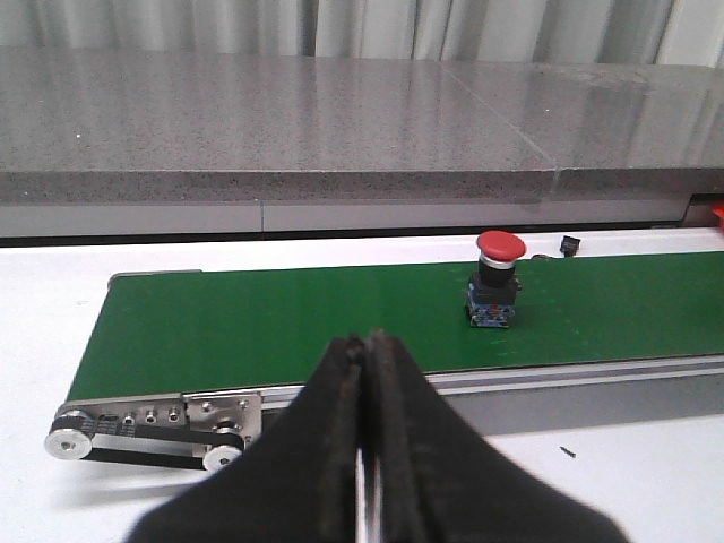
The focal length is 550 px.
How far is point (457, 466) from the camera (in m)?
0.070
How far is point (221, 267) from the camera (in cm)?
63.9
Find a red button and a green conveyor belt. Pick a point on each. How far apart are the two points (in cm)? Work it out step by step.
Red button: at (501, 246), depth ~ 43.6 cm
Green conveyor belt: at (174, 333), depth ~ 43.3 cm
Gap in the image plane ~ 26.4 cm
Depth gap = 43.6 - 43.3 = 0.3 cm
Distance = sqrt(gap in the image plane**2 + depth gap**2) = sqrt(26.4**2 + 0.3**2) = 26.4 cm
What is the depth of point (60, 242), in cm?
66.4
